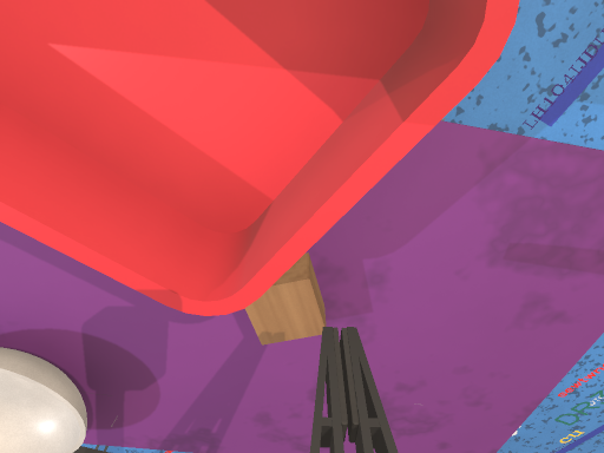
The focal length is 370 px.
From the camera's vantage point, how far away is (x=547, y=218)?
168 millimetres

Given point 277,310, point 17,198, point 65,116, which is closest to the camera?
point 17,198

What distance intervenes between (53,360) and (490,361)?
25.7 centimetres

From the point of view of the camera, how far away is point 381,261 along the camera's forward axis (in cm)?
18.0

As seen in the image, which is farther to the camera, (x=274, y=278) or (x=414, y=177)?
(x=414, y=177)

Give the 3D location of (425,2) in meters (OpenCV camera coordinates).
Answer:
(0.040, -0.072, 0.120)

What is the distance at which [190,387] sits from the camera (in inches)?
9.17

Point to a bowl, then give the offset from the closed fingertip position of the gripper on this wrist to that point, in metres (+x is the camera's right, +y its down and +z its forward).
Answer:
(37, 408), offset (-0.179, 0.081, 0.119)

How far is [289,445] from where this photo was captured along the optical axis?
0.271 meters

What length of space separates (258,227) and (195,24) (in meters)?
0.076

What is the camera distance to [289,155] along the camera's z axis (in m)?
0.147

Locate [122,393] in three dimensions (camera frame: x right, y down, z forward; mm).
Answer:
(-114, 105, 236)

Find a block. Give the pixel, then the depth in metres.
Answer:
[289, 306], 0.170 metres

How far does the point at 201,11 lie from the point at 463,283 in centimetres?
16.5

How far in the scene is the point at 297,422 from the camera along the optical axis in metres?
0.255

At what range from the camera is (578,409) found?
0.822 feet

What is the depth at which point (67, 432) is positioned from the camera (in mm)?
230

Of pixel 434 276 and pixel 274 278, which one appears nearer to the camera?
pixel 274 278

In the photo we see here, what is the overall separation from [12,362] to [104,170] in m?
0.119
